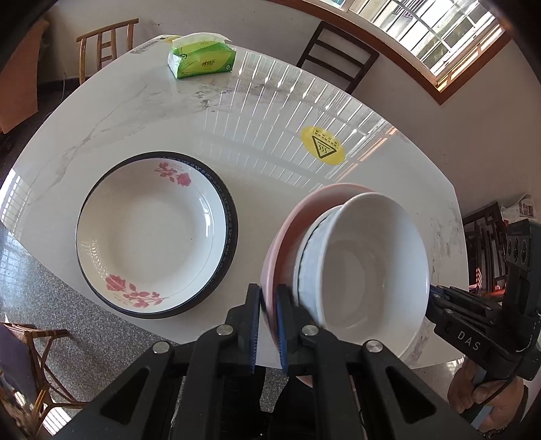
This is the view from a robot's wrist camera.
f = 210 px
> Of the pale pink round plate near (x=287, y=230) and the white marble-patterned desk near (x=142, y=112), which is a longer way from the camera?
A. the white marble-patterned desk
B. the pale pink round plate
A.
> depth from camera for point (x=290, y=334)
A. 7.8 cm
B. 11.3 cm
A.
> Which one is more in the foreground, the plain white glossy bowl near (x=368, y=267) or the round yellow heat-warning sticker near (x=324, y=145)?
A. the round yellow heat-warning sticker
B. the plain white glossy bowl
B.
